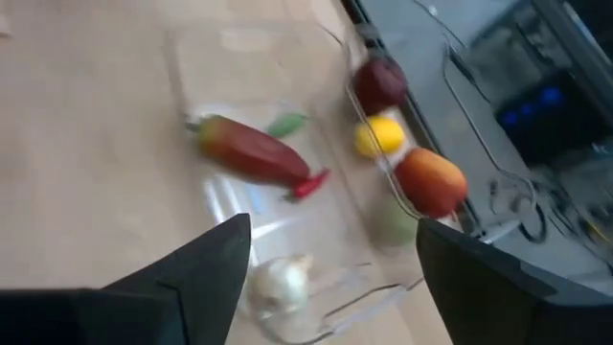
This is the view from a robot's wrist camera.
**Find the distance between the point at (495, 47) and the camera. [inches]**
about 105.8in

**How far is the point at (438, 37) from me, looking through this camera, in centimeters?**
about 236.9cm

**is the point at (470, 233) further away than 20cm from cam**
yes

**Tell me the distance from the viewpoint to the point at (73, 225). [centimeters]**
about 25.3cm

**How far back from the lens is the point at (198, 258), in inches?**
about 2.8in

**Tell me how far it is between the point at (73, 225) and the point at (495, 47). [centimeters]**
about 325.9cm

